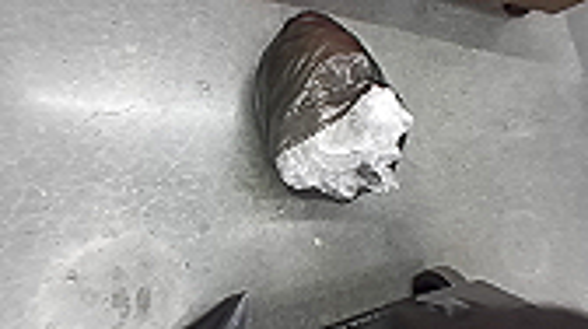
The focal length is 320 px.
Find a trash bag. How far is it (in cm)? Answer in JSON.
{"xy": [334, 120], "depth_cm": 50.6}
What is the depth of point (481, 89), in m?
1.09
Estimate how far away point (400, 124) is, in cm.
49.6
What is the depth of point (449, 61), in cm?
104.4
